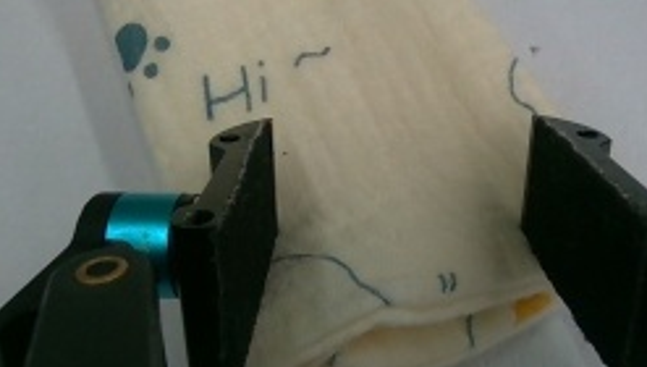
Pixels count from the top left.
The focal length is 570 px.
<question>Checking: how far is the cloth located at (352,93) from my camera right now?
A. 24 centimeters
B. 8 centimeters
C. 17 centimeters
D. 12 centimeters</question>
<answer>D</answer>
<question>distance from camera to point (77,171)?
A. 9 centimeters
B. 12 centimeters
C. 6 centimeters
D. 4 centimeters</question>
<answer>B</answer>
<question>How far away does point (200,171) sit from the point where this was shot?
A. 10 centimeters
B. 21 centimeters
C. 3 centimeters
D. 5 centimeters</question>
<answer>A</answer>
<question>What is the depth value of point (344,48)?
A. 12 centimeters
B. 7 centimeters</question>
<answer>A</answer>
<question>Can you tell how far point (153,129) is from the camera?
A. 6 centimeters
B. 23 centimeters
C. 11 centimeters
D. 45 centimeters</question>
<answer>C</answer>
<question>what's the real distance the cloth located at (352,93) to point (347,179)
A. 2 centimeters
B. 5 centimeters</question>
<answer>A</answer>
